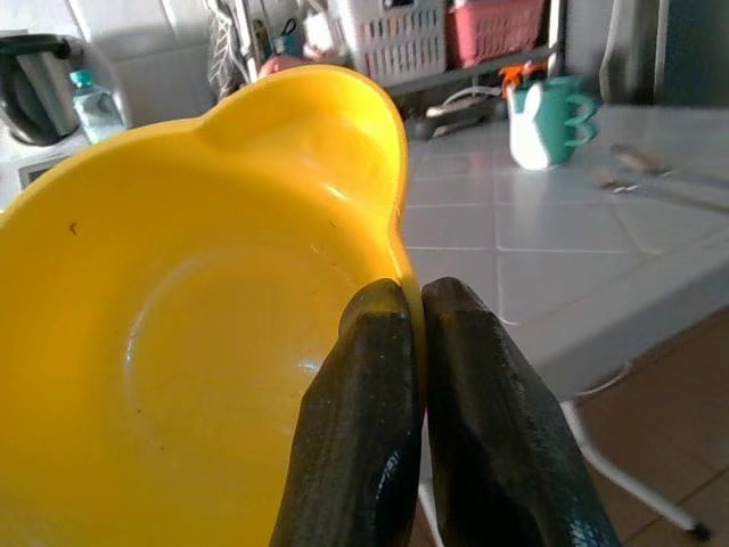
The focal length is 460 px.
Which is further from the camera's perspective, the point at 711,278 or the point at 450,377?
the point at 711,278

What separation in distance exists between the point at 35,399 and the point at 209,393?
4.3 cm

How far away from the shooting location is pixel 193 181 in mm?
125

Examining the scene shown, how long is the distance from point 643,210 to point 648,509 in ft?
2.528

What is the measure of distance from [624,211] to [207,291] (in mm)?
403

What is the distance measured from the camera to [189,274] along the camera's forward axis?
14.0cm

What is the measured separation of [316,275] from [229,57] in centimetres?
99.0

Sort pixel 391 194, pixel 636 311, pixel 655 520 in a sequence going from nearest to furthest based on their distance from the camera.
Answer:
pixel 391 194 → pixel 636 311 → pixel 655 520

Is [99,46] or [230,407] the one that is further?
[99,46]

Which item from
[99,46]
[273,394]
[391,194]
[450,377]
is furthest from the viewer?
[99,46]

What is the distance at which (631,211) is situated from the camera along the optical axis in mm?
417

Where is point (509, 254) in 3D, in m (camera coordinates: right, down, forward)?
(0.120, -0.009, 0.386)

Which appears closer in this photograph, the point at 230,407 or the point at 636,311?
the point at 230,407

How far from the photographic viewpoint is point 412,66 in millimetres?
965

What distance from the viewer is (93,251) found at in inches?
4.85

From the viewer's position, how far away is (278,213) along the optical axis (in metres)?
0.134

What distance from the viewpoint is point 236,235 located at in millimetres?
138

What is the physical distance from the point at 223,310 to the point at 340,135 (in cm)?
6.2

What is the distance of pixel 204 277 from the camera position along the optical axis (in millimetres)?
140

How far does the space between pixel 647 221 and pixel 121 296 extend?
40.9cm

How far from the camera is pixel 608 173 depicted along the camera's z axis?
1.672ft

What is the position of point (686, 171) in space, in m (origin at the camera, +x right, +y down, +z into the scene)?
(0.332, -0.098, 0.478)

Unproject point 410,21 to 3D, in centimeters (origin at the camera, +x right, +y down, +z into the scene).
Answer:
(8.8, -49.3, 92.6)
